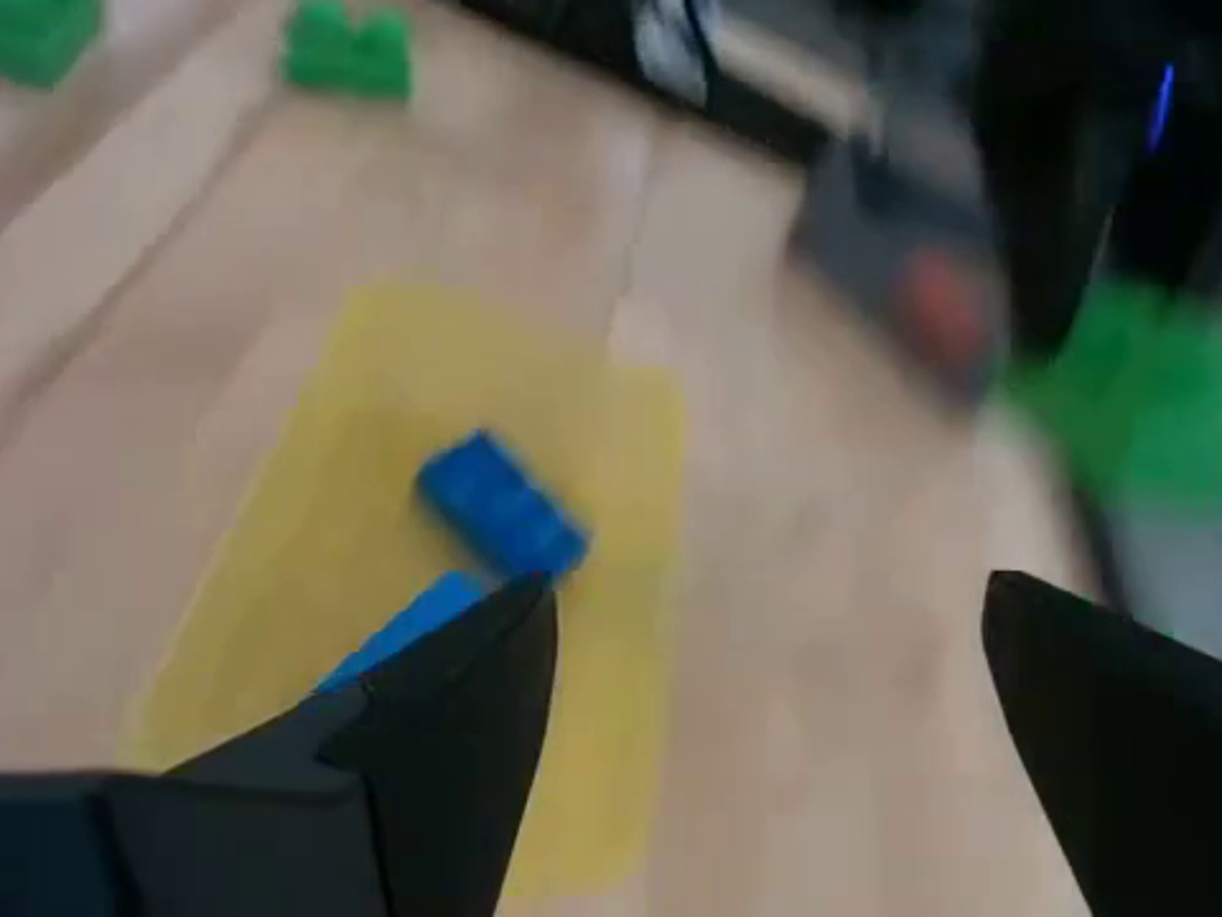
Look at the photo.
Prompt: Taking the green block near column 26, row 36 as the fixed target, in which direction, right or left, must the blue block near column 523, row 536 travel within the frame?
A. right B. left
Response: B

Prompt: Is a finger opening of 2.3 inches too small for the blue block near column 523, row 536?
A. Yes B. No
Response: B

Prompt: Toward the green block near column 26, row 36, does the blue block near column 523, row 536 need to move up or down in the image?
A. up B. down
Response: A

